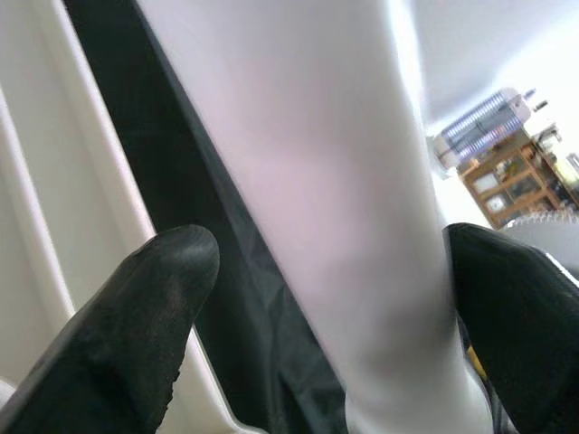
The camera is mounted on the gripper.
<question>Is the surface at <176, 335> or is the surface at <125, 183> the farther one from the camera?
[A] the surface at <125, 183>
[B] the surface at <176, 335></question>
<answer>[A]</answer>
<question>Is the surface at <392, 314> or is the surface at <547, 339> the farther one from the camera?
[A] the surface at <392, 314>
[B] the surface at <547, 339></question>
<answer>[A]</answer>
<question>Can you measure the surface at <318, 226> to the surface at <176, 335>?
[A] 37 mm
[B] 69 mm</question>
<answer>[A]</answer>
